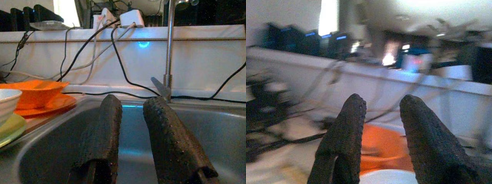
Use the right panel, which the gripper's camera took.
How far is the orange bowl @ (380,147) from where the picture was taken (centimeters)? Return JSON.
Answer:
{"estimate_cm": 39.9}
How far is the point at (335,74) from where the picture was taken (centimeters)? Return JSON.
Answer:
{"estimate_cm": 54.4}
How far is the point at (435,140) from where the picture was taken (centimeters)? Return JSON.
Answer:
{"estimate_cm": 6.1}
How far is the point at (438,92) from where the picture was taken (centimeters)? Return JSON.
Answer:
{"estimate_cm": 51.2}
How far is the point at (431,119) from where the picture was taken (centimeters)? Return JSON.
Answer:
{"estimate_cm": 7.1}
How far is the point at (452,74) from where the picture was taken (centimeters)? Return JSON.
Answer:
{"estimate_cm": 47.2}
